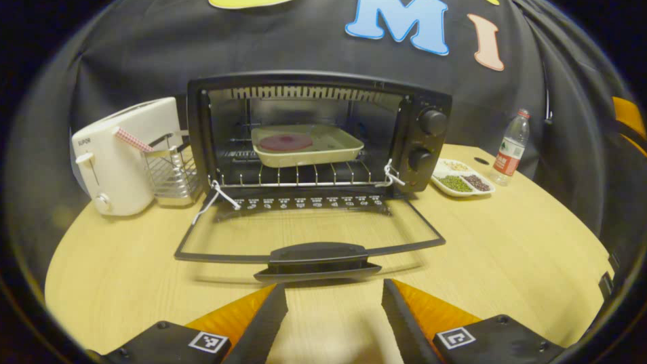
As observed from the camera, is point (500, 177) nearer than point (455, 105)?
Yes

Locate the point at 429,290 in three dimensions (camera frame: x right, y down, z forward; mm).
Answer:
(119, 137, 193)

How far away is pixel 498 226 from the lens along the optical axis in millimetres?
287

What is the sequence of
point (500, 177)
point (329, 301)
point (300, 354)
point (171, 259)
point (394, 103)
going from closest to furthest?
point (300, 354), point (329, 301), point (171, 259), point (394, 103), point (500, 177)

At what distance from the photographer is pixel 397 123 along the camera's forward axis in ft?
0.945

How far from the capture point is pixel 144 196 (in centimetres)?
27.1

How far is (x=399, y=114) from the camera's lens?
281mm

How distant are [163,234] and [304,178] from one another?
24.2 cm

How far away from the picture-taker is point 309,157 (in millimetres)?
314

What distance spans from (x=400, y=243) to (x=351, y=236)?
0.216ft

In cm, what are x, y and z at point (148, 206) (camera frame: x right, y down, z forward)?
(-32.0, 4.5, 29.8)

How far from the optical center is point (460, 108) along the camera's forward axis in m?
0.603

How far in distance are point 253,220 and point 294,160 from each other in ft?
0.375

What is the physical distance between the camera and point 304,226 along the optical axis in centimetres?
28.8

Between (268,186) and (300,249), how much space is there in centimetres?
14.6

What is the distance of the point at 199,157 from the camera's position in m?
0.267

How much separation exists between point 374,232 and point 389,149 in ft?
0.471

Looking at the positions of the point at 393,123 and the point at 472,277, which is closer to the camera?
the point at 472,277

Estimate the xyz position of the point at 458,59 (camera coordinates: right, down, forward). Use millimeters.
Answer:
(447, -476, 511)

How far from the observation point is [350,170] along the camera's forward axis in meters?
0.351

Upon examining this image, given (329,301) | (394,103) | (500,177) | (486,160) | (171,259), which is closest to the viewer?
(329,301)

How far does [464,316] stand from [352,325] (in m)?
0.124

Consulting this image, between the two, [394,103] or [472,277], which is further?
[394,103]
